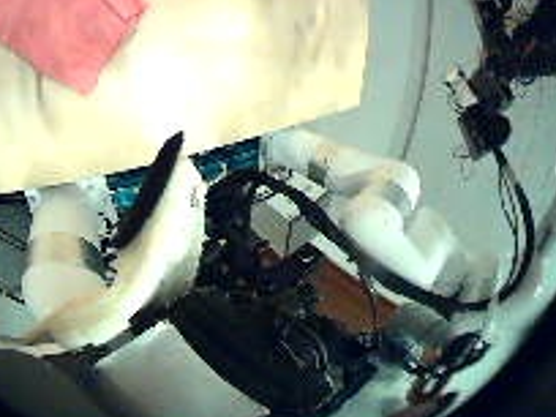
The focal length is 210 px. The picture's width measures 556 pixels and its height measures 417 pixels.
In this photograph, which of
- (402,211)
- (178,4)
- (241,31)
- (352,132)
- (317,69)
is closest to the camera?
(178,4)

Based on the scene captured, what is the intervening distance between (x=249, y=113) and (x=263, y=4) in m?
0.19

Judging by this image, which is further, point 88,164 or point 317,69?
point 317,69

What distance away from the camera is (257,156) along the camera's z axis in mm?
477

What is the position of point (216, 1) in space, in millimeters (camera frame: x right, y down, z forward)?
(-70, -256, 162)

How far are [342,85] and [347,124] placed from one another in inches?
28.34

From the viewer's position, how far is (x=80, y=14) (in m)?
0.07

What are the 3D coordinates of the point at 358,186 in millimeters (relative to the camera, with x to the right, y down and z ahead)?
(140, -29, 369)

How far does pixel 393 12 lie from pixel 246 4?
38.12 inches

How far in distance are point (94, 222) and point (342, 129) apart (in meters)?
1.27

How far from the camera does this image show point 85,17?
7.4 centimetres

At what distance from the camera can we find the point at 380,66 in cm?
85.5

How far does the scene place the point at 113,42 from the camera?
10.5cm

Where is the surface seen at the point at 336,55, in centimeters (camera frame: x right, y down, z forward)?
(16.7, -35.1, 41.4)

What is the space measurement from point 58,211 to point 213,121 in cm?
25.3

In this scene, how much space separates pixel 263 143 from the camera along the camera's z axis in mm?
451

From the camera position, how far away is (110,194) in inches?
11.15

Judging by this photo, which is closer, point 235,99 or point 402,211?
point 235,99

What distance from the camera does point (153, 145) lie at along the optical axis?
0.24 m

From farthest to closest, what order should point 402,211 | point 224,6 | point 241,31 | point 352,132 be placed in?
point 352,132 > point 402,211 > point 241,31 > point 224,6

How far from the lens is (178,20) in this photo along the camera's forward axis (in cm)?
15.1

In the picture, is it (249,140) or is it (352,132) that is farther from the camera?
(352,132)

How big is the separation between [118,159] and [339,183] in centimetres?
36.0
